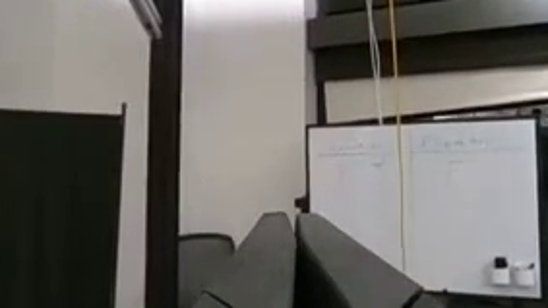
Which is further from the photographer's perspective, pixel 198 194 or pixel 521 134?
pixel 198 194

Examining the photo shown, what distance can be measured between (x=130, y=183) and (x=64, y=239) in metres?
0.550

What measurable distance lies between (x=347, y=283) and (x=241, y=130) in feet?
12.290

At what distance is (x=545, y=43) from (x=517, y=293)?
1301 millimetres

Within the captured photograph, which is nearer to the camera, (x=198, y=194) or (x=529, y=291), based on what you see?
(x=529, y=291)

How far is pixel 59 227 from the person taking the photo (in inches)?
102.31

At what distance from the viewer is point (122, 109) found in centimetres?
286.6

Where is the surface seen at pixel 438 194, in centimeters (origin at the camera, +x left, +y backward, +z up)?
(-81.1, -316.1, -19.9)

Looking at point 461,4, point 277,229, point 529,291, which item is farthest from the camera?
point 461,4

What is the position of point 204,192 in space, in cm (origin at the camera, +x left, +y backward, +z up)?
(42.9, -385.0, -23.5)

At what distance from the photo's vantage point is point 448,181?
3.148m

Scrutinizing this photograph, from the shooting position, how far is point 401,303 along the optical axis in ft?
0.238

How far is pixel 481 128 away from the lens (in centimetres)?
310.4

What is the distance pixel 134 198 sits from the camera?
3.103 metres

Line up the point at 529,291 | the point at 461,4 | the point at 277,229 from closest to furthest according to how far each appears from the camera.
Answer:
1. the point at 277,229
2. the point at 529,291
3. the point at 461,4

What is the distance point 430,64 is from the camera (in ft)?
11.826

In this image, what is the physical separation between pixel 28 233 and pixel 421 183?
187.1 centimetres

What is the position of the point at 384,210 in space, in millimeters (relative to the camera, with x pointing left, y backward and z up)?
(-562, -3264, -285)

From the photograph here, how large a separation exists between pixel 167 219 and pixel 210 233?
10.016 ft

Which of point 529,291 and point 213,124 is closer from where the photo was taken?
point 529,291

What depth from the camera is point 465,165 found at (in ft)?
10.238

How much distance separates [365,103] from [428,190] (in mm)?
789

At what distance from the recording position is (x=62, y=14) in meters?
3.034
